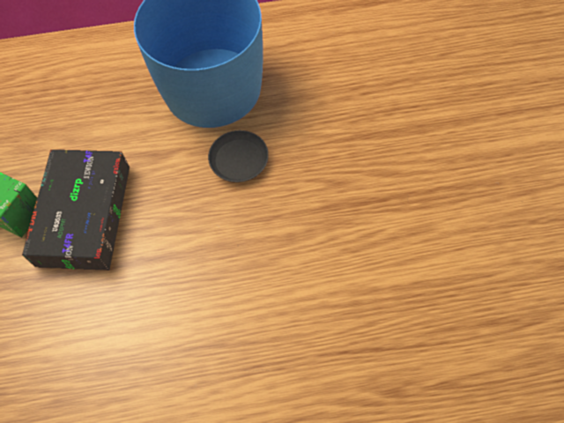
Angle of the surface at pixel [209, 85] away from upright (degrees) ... 1
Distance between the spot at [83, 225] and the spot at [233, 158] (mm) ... 173
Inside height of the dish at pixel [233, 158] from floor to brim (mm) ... 8
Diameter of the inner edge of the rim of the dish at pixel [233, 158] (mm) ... 63
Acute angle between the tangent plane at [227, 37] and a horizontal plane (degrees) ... 83
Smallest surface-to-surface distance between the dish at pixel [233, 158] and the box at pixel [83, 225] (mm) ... 87
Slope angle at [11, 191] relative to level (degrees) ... 1
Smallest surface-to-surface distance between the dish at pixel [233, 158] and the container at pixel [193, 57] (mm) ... 15
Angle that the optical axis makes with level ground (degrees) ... 63
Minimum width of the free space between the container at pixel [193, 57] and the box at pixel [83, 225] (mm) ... 75
